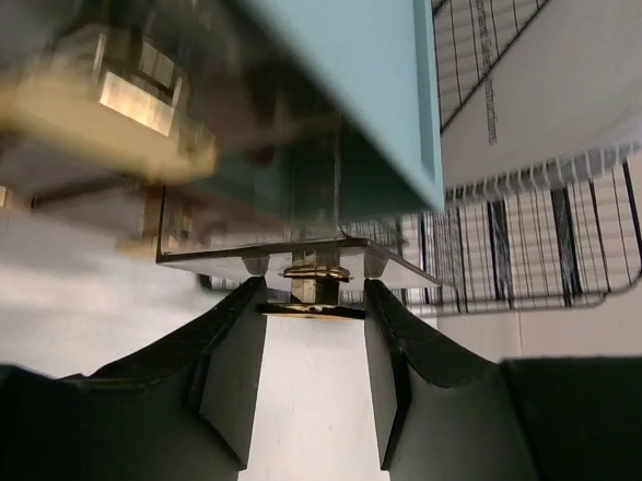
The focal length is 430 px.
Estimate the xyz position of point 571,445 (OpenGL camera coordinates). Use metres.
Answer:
(0.018, -0.014, -0.029)

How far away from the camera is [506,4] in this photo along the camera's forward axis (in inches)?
11.68

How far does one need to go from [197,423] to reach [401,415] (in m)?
0.035

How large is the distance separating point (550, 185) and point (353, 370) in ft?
0.861

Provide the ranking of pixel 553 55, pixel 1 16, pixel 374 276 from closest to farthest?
1. pixel 1 16
2. pixel 374 276
3. pixel 553 55

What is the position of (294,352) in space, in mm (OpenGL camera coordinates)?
(-21, -89, -339)

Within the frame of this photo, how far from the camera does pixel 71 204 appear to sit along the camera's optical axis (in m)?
0.157

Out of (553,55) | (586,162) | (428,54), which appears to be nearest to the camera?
(428,54)

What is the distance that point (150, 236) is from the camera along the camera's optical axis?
0.165 meters

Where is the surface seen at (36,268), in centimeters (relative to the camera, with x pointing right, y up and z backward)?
(-11.4, -1.1, -17.3)

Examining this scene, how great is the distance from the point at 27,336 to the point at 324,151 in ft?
0.461

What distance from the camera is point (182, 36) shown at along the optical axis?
71mm

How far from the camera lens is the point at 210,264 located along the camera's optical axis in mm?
141

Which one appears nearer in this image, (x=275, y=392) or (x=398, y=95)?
(x=398, y=95)

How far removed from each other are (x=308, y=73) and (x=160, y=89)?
0.090 ft

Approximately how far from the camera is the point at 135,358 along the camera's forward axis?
81 mm

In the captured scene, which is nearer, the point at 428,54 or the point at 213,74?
the point at 213,74

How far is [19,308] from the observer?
6.51 inches

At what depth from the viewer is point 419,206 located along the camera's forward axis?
0.536 ft

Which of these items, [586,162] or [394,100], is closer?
[394,100]

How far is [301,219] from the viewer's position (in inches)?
4.88

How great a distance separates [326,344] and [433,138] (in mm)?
261

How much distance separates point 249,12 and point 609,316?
2.577 ft
